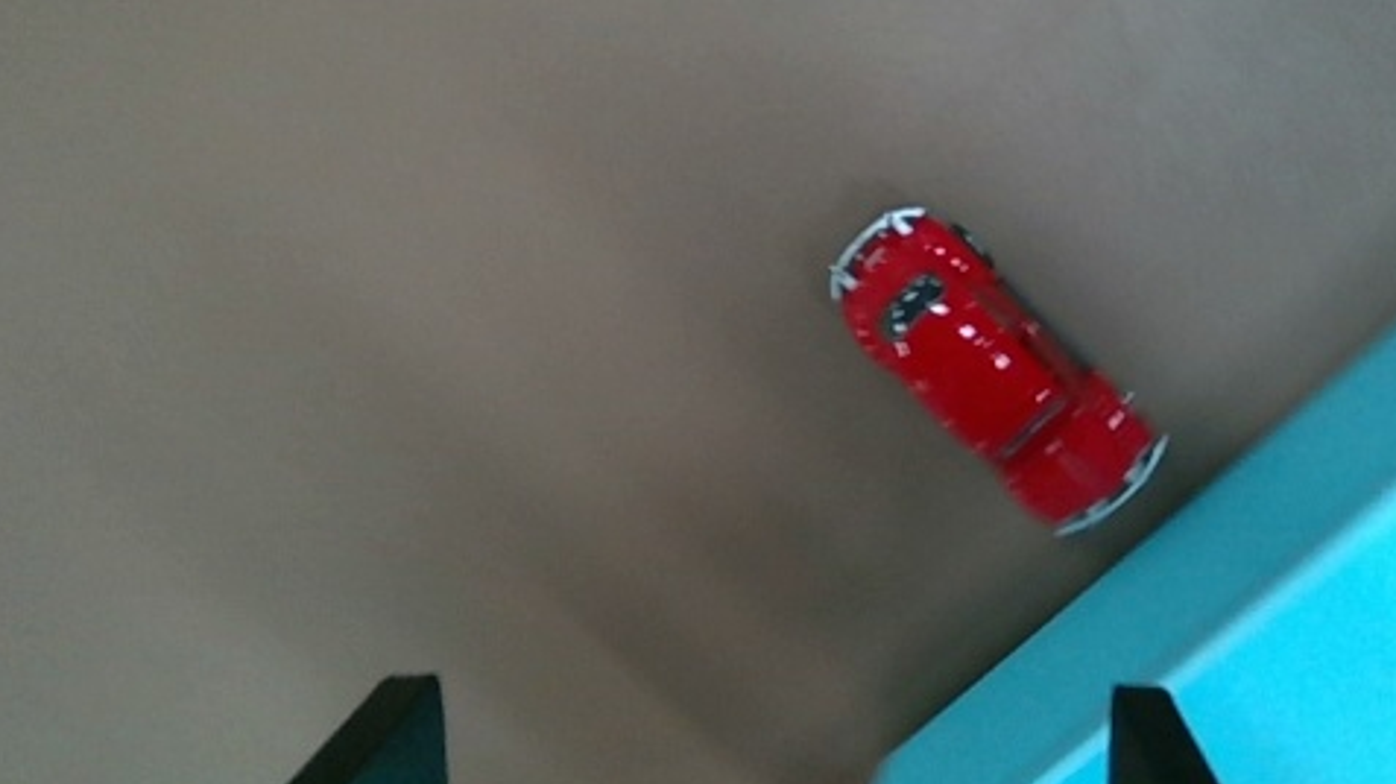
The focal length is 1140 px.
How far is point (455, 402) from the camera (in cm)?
38.8
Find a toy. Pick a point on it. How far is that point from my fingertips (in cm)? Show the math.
Where the fingertips would meet: at (787, 712), depth ≈ 16.4 cm
Toy: at (990, 364), depth ≈ 32.5 cm
Forward = object depth − fingertip depth = 32.5 − 16.4 = 16.1 cm
Right of the fingertips ≈ 4.8 cm
Down from the fingertips ≈ -4.1 cm
Straight-line distance = √(forward² + right² + down²) = √(16.1² + 4.8² + (-4.1)²) = 17.3 cm
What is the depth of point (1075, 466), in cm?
32.9
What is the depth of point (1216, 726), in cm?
37.6
